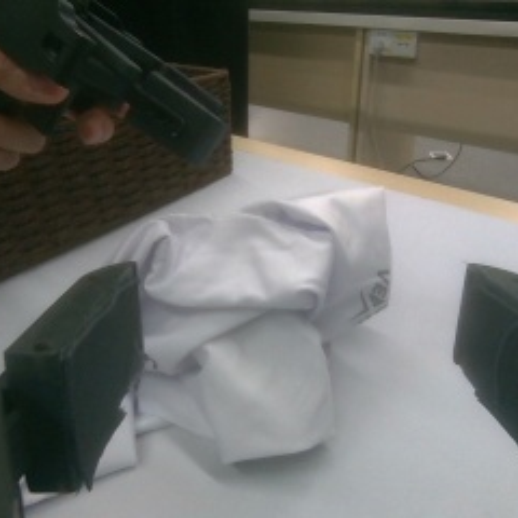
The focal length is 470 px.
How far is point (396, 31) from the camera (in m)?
1.526
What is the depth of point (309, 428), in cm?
23.2
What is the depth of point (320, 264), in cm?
22.6
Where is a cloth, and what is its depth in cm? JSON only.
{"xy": [264, 292], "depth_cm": 22.4}
